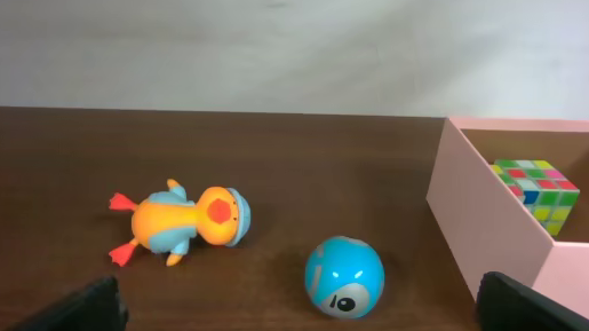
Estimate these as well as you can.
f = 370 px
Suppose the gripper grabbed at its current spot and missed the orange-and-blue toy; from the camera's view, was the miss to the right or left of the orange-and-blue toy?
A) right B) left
A
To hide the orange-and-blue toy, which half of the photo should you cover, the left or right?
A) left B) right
A
